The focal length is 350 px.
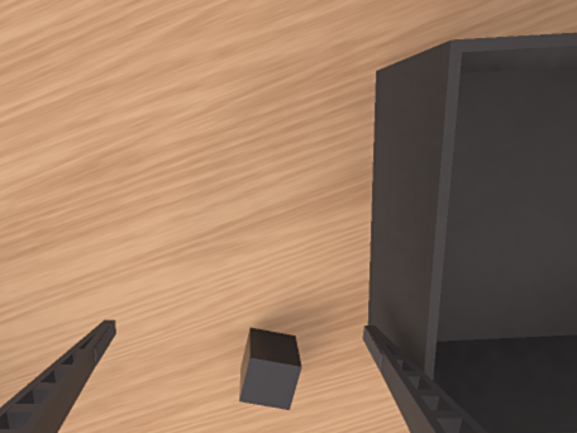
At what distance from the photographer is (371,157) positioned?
161 mm

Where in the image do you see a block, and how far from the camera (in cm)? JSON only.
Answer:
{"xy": [270, 369], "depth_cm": 15.7}

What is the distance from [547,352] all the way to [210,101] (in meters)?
0.193

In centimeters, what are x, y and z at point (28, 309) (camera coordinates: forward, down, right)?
(16.4, 4.7, -13.0)

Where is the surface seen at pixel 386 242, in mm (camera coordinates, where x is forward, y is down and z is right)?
(151, 11, 40)

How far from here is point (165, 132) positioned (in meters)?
0.149

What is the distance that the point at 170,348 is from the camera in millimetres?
177

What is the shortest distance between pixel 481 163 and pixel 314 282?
0.091 meters

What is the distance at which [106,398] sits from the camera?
0.593 feet

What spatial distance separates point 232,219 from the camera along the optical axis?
0.162 metres

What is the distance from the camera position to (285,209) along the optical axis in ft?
0.537

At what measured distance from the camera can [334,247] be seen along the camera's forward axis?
17.1 cm

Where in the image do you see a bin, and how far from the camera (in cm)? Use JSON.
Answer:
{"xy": [524, 229], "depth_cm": 17.5}

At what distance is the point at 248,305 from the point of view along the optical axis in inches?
6.87

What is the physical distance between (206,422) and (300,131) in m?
0.162
